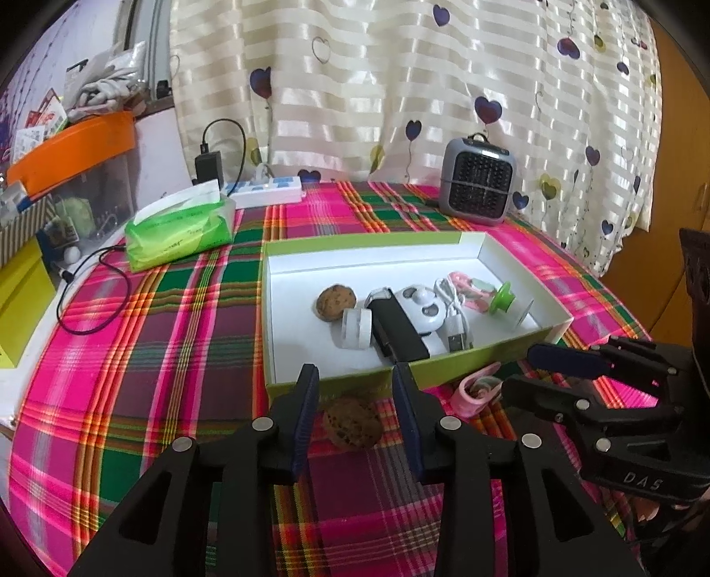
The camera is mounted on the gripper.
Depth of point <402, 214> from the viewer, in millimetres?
393
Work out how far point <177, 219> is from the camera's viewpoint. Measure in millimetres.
261
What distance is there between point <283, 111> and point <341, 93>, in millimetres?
107
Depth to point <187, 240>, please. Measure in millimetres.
255
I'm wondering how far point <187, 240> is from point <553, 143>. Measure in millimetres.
799
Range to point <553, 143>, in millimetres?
471
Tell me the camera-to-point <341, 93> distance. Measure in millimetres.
380
